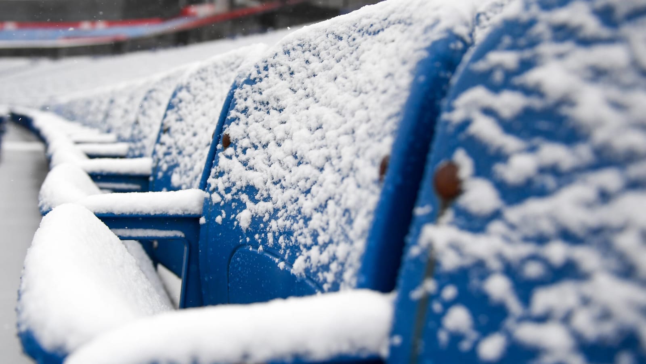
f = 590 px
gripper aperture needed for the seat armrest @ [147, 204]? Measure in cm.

4.1

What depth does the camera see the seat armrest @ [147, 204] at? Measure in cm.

101.9

